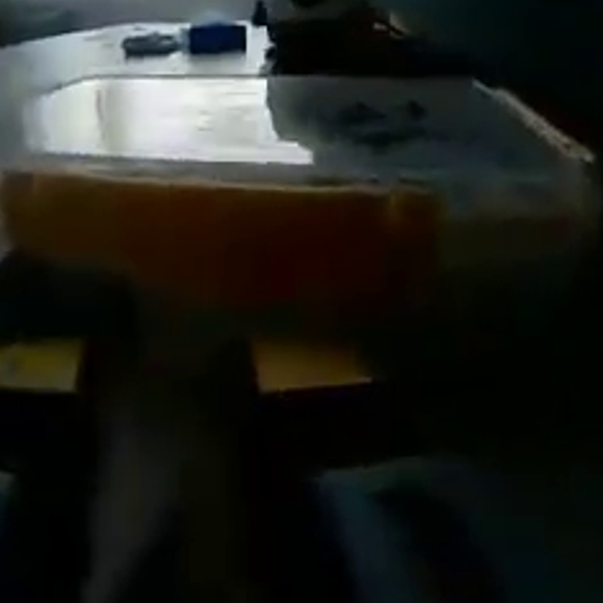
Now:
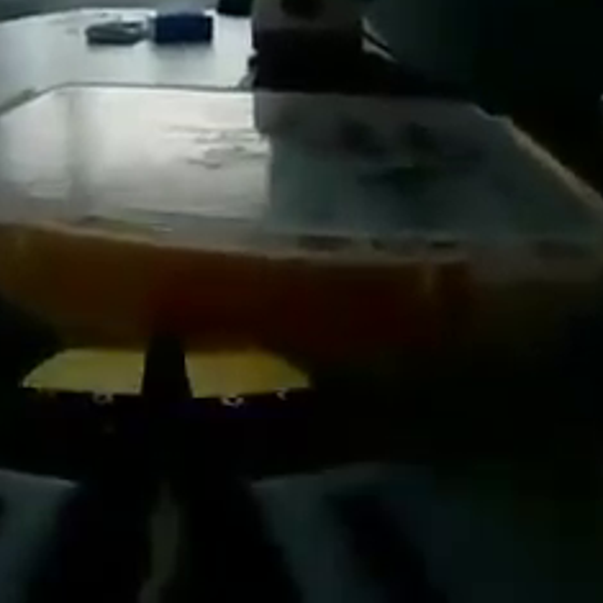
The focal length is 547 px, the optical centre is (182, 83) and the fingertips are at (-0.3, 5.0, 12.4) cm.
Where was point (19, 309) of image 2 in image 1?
[42, 260]
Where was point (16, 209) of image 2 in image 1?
[43, 163]
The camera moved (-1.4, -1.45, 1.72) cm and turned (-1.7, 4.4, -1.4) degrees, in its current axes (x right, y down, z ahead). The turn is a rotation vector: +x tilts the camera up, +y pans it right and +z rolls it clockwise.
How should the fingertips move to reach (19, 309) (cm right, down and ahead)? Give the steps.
In image 1: (42, 260)
Lens distortion: too large to triangulate
Depth ≈ 14.4 cm
Right of the camera ≈ -4.7 cm
Down from the camera ≈ 6.5 cm
From the fingertips = (right, down, depth) - fingertips = (-4.7, 6.5, 14.4) - (-0.3, 5.0, 12.4) = (-4.4, 1.5, 2.0) cm
Between the fingers? no
